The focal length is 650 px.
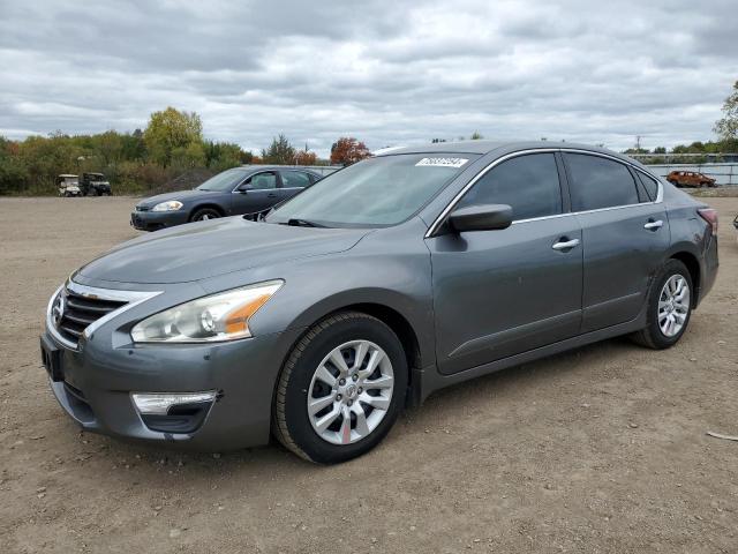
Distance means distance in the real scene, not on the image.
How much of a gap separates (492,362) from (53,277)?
22.5 feet

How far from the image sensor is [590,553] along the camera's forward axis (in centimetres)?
249

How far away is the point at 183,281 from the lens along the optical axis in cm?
293

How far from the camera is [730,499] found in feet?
9.39

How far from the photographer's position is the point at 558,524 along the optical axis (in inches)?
106

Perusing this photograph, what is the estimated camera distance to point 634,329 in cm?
475

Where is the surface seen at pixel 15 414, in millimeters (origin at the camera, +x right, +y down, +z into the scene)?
(-2123, 828, 3889)

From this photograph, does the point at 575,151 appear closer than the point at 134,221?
Yes

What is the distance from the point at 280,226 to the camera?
3871mm

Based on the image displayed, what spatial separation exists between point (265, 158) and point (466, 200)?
200 ft

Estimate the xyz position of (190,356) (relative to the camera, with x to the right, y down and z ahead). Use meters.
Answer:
(-0.76, 0.34, 2.75)

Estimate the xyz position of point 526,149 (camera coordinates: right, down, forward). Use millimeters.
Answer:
(1022, -827, 4203)

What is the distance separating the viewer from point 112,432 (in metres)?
2.88

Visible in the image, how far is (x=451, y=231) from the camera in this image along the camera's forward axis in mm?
3584

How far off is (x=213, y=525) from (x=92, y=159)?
175ft

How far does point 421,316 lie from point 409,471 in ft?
2.55

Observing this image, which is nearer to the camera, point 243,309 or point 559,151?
point 243,309

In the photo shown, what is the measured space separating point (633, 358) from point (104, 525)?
3.80 m

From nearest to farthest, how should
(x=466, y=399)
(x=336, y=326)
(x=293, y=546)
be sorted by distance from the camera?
(x=293, y=546) → (x=336, y=326) → (x=466, y=399)

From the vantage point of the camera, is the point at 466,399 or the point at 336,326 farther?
the point at 466,399

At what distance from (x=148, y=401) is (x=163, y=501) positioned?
1.60 ft

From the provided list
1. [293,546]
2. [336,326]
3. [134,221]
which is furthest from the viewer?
[134,221]

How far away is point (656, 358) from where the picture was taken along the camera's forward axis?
16.0 ft
